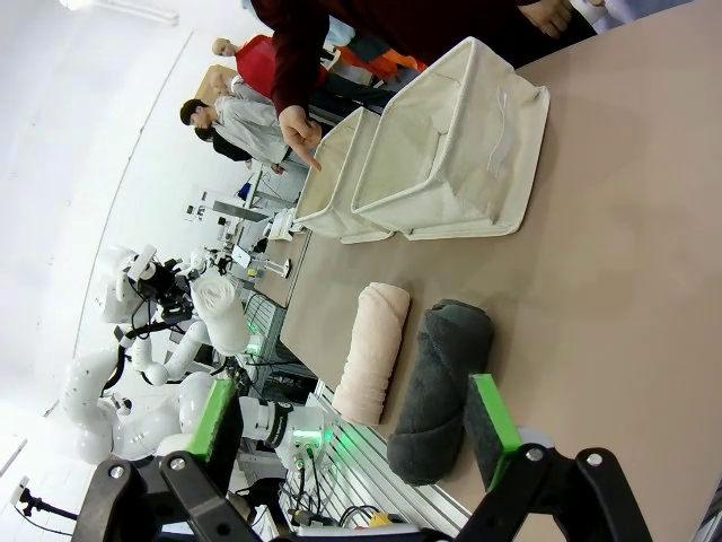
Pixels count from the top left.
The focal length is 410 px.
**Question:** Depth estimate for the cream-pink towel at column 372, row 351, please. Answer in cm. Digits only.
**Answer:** 59

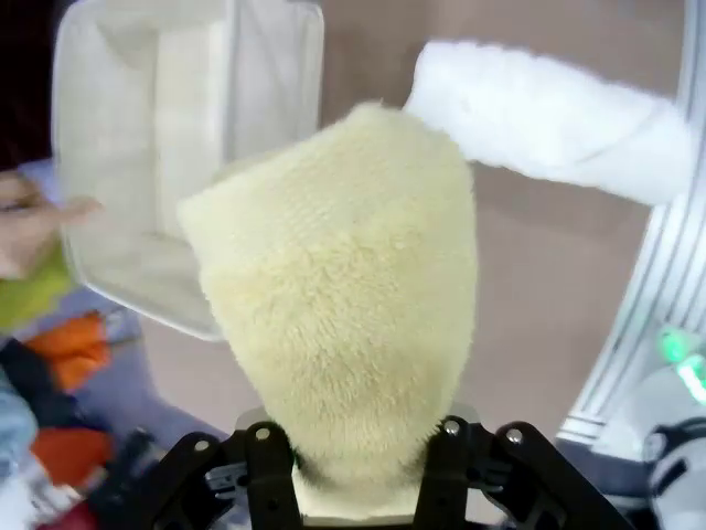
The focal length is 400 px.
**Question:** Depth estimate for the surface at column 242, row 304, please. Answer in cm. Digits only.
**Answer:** 9

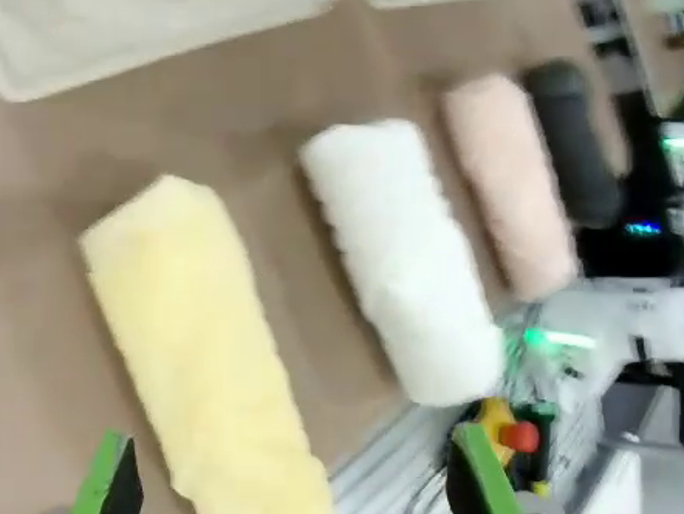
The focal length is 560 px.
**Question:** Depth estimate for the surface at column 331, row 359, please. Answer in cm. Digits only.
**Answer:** 40

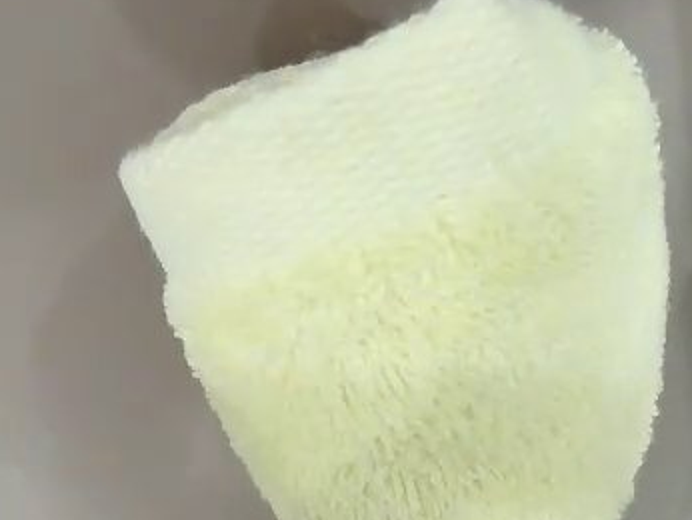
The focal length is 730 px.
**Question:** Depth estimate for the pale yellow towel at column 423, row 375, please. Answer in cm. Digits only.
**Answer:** 9

